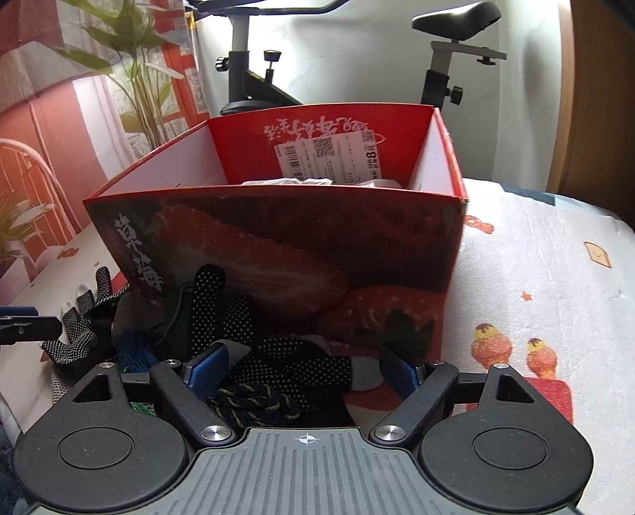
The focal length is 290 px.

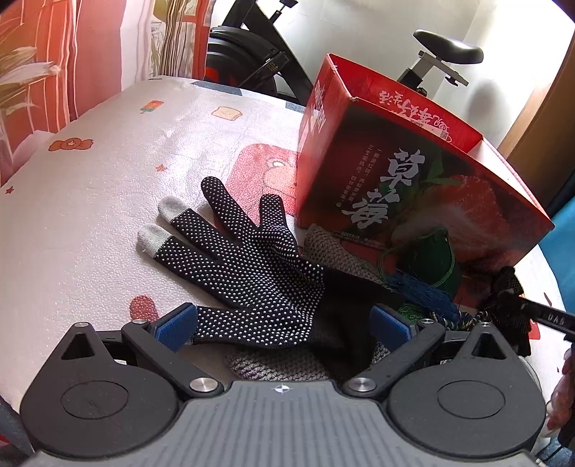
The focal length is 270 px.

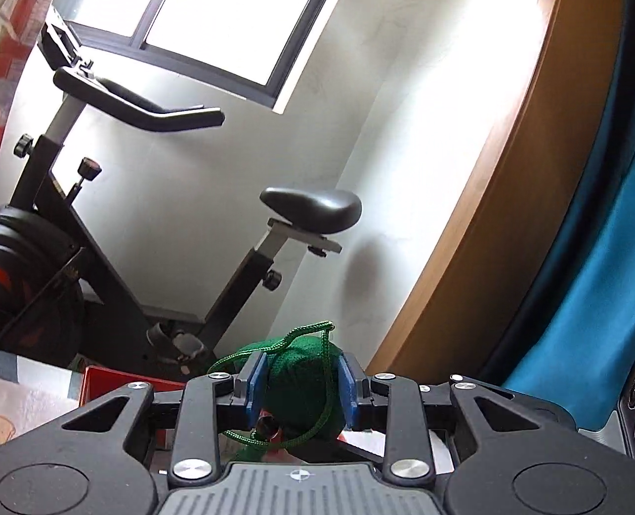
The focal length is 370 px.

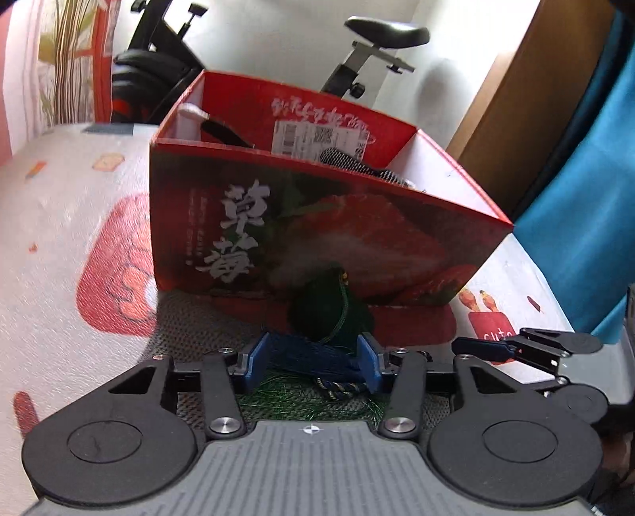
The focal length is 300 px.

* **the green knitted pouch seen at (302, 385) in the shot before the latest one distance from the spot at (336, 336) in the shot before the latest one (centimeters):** 86
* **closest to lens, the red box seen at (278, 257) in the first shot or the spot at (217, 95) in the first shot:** red box seen at (278, 257) in the first shot
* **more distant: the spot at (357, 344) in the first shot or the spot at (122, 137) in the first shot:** spot at (122, 137) in the first shot
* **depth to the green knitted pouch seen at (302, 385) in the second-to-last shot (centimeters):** 15
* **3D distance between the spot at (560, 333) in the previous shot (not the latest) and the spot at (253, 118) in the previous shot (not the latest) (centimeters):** 97
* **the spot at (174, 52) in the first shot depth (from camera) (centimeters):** 57
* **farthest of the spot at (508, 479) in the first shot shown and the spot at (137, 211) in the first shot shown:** spot at (137, 211) in the first shot shown
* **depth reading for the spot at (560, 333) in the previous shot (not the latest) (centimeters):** 52
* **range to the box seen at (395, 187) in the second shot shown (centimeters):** 20
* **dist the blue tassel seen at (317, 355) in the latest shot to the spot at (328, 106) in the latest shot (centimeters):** 31
